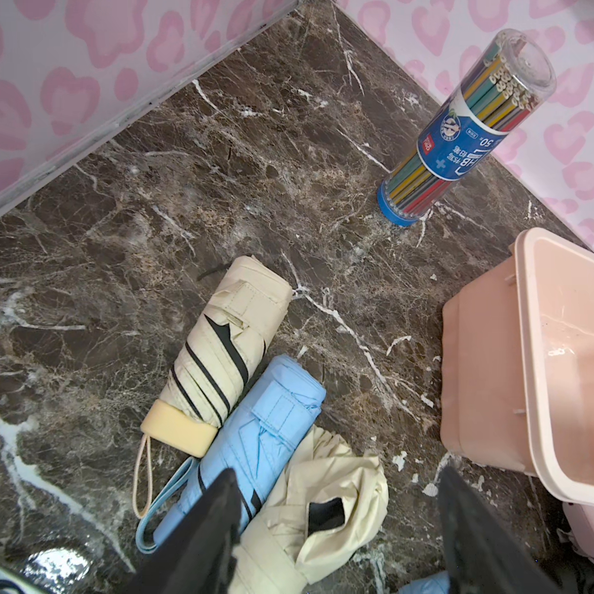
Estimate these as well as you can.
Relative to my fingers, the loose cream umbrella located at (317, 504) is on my left.
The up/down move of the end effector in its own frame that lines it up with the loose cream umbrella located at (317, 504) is 14.5 cm down.
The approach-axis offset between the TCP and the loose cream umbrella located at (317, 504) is 8.7 cm.
